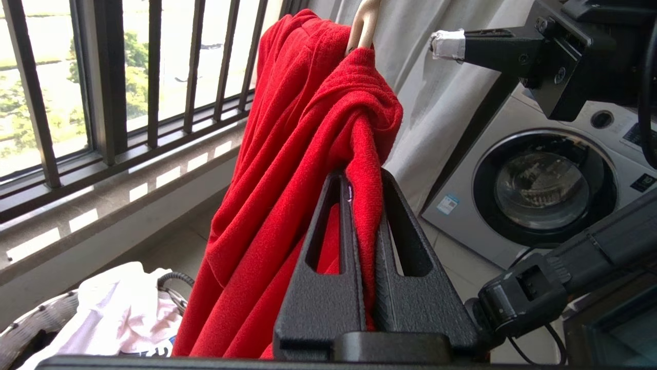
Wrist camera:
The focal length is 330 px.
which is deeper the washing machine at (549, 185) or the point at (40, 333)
the washing machine at (549, 185)
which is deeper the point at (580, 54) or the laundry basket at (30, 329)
the laundry basket at (30, 329)
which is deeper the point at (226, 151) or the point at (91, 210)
the point at (226, 151)
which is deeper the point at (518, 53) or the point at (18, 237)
the point at (18, 237)
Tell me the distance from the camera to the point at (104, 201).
32.5 in
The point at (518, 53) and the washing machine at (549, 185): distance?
52.3 in
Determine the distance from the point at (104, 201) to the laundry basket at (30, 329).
13.6 in
